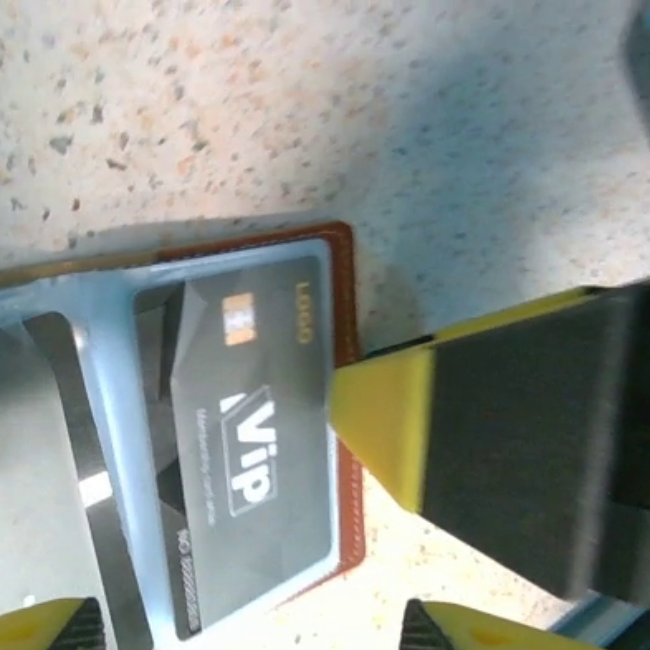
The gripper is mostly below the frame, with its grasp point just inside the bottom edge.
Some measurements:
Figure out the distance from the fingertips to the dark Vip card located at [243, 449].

2.6 inches

